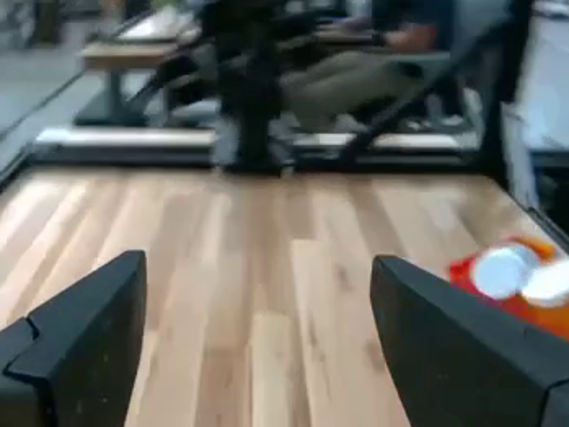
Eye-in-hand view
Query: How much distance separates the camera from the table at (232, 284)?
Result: 55.7 cm
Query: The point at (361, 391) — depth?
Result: 43.9 cm
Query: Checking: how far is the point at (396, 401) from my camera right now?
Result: 43.4 cm
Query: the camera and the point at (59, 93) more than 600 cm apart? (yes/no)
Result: No
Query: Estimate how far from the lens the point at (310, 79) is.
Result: 229.0 cm
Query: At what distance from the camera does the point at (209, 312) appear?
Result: 51.5 cm
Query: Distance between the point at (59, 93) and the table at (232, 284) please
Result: 425.3 cm
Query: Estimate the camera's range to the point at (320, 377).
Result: 45.0 cm
